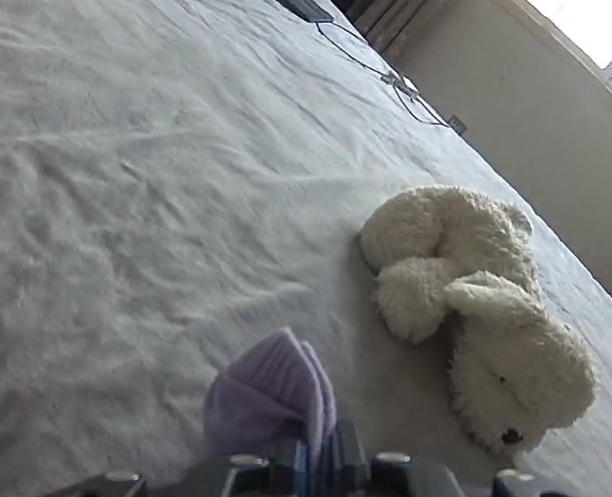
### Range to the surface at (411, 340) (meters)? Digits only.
0.455

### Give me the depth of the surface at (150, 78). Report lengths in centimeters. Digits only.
52.3

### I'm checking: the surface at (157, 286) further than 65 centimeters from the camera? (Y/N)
N

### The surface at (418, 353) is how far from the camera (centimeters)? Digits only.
45.8

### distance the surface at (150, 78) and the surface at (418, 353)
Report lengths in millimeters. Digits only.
353

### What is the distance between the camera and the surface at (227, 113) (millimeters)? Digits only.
580

